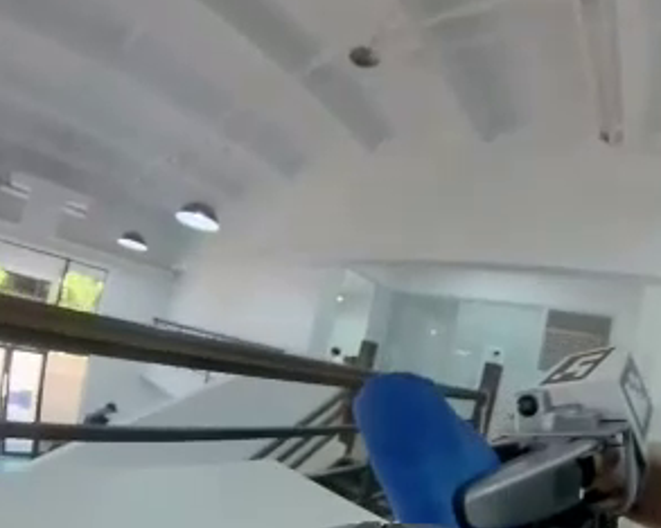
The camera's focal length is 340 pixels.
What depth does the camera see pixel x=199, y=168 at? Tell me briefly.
Pixel x=199, y=168 appears at a camera distance of 5.81m.
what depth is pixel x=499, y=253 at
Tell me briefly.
Pixel x=499, y=253 appears at a camera distance of 3.14m.
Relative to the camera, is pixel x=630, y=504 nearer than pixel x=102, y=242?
yes
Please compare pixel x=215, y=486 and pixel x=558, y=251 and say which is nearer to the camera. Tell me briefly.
The nearer to the camera, of pixel x=215, y=486 and pixel x=558, y=251, is pixel x=215, y=486.
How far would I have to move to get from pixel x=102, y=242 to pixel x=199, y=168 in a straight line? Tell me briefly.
Pixel x=102, y=242 and pixel x=199, y=168 sit about 2.71m from each other.
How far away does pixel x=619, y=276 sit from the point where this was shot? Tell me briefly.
Looking through the camera, pixel x=619, y=276 is about 2.40m away.
